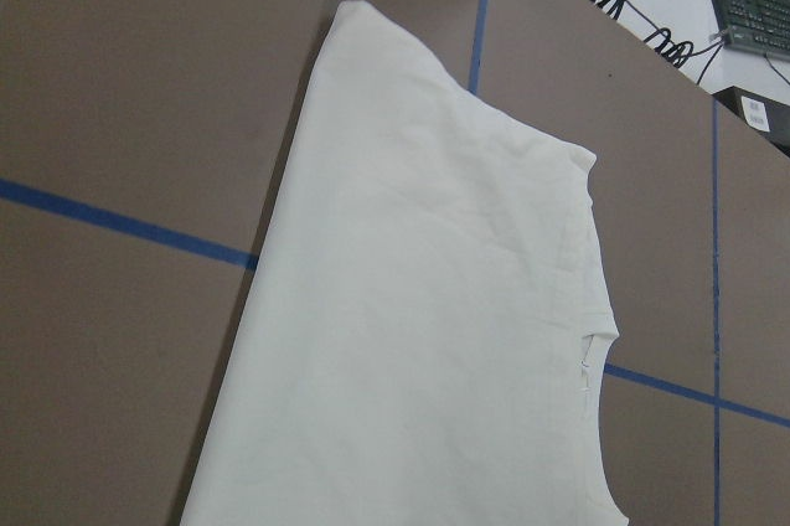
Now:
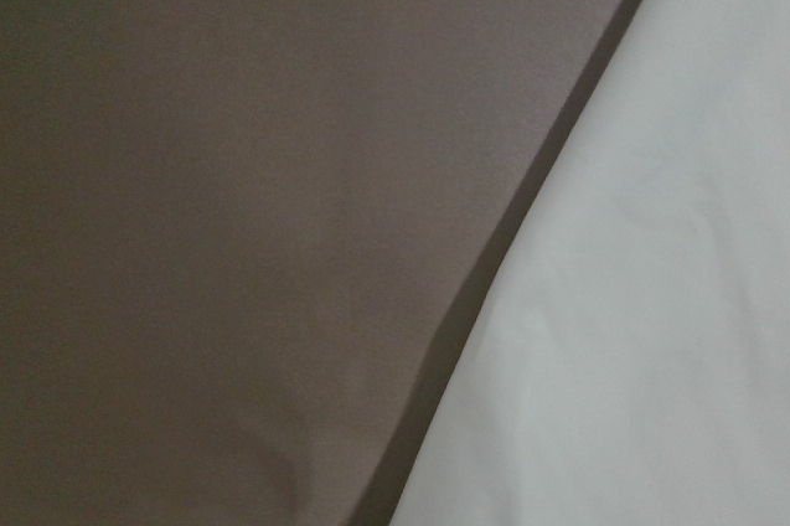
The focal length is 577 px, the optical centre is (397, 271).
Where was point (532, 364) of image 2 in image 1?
out of view
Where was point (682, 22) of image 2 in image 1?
[286, 382]
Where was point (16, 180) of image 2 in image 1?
out of view
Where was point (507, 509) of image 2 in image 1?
out of view
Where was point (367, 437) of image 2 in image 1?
out of view
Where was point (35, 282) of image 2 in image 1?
out of view
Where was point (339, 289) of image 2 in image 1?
out of view
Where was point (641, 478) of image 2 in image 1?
out of view
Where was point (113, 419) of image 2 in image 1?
out of view
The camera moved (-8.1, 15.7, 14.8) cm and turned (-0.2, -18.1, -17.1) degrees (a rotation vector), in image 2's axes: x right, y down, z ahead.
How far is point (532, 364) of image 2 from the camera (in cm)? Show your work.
Same point in image 1: out of view, so can't triangulate
Depth: about 19.7 cm
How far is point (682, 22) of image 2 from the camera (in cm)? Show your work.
Same point in image 1: (286, 382)
Lens distortion: small
With the camera's turn undone = (286, 382) rotated by (0.2, 18.1, 17.1) degrees = (440, 368)
Shift in y = 368 - 22 = 346 px
Pixels from centre = 368 - 271 = 97 px
Depth = (focal length * move down - pixels from centre * move ahead) / shift = (577 * 15.7 - 97 * 14.8) / 346 = (9058.9 - 1435.6) / 346 = 7623.3 / 346 = 22.0 cm
